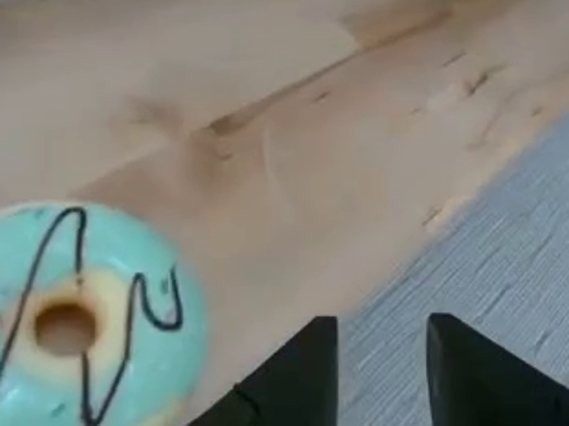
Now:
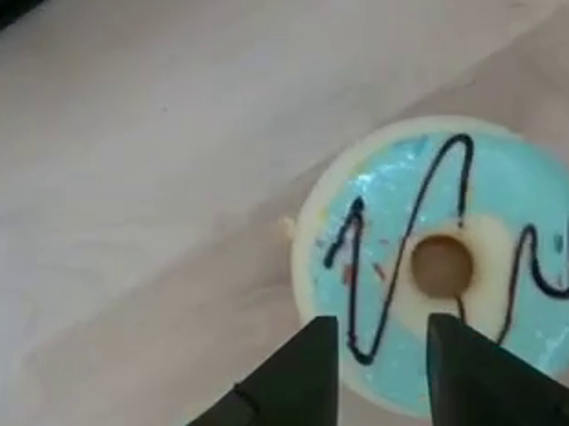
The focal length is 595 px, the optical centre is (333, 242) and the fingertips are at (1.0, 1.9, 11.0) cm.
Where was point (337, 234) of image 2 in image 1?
out of view
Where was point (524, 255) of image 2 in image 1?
[136, 297]
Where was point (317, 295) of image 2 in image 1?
out of view
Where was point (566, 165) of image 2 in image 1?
[167, 238]
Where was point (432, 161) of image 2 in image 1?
[50, 226]
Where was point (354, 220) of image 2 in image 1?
out of view
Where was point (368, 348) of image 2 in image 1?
out of view
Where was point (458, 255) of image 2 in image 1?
[81, 322]
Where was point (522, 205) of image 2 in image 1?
[131, 260]
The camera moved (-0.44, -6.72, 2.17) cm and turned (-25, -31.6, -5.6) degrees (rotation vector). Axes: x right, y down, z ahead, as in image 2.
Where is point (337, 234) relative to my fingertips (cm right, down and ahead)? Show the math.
In image 1: out of view, so can't triangulate
Depth ≈ 15.3 cm
Right of the camera = (x - centre x) * depth / focal length = (337 - 333) * 15.3 / 595 = 0.1 cm
Down from the camera = (y - centre y) * depth / focal length = (234 - 242) * 15.3 / 595 = -0.2 cm
Offset = (right, down, depth) - fingertips = (0.1, -0.2, 15.3) - (1.0, 1.9, 11.0) = (-0.9, -2.1, 4.3) cm
Would closing now pinch that exact spot? no
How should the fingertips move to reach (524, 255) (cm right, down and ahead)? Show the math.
In image 1: (136, 297)
Lens distortion: small
With the camera's turn undone = (136, 297) rotated by (25, 31.6, 5.6) degrees = (486, 20)
Disparity in y = 20 - 255 = -235 px
Pixels from centre = 20 - 242 = -222 px
Depth = (focal length * move down - pixels from centre * move ahead) / disparity = (595 * (-6.72) - (-222) * 2.17) / (-235) = (-3998.4 - (-481.74)) / (-235) = -3516.66 / (-235) = 15.0 cm
Right of the camera = (x - centre x) * depth / focal length = (524 - 333) * 15.0 / 595 = 4.8 cm
Down from the camera = (y - centre y) * depth / focal length = (255 - 242) * 15.0 / 595 = 0.3 cm
Offset = (right, down, depth) - fingertips = (4.8, 0.3, 15.0) - (1.0, 1.9, 11.0) = (3.8, -1.6, 4.0) cm
Would closing now pinch that exact spot? no
